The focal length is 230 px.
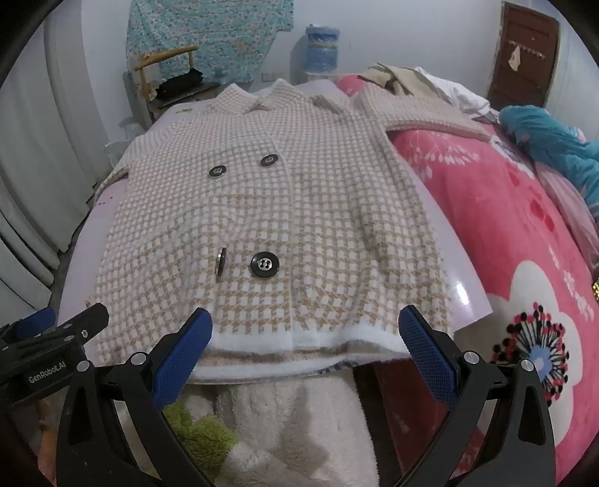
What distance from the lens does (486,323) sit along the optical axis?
0.179 meters

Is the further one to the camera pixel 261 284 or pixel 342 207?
pixel 342 207

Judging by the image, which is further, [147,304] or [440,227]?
[440,227]

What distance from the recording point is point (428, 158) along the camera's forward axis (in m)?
0.309

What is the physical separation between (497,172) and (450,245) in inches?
9.85

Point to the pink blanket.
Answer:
[505, 210]

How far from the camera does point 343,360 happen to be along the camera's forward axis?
0.527 ft

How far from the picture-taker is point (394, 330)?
0.165 m

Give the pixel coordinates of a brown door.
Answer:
(523, 56)

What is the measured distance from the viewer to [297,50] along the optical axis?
1.331m

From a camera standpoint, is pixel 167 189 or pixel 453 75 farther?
pixel 453 75

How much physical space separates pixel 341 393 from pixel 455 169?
321 mm

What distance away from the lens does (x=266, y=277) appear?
0.194 metres

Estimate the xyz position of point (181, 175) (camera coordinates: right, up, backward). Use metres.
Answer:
(-0.181, 0.101, -0.299)

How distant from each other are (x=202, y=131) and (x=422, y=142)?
1.355ft

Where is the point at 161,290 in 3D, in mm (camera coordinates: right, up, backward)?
(-132, -42, -183)

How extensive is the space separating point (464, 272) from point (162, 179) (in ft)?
1.340

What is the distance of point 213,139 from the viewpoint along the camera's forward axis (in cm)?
37.0

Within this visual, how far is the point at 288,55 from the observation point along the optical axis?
4.474 feet
